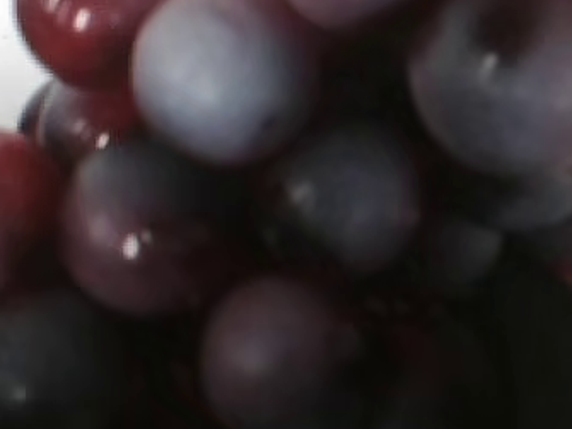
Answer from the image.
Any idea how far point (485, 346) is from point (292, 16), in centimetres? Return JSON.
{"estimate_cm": 4.1}

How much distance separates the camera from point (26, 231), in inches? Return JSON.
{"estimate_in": 3.4}

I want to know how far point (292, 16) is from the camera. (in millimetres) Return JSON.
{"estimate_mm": 78}

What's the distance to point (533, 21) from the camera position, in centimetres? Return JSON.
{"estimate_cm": 7.0}

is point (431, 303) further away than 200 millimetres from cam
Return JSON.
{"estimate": false}

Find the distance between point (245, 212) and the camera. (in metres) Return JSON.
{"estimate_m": 0.086}

